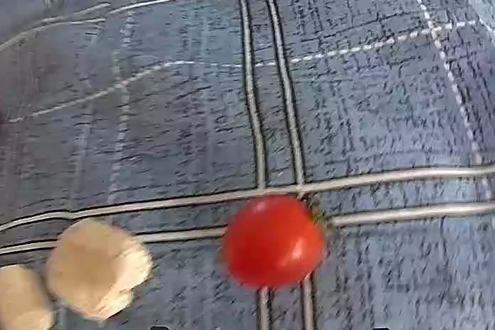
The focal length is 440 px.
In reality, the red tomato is 3.5 cm wide.
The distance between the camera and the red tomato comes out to 13.8 cm.
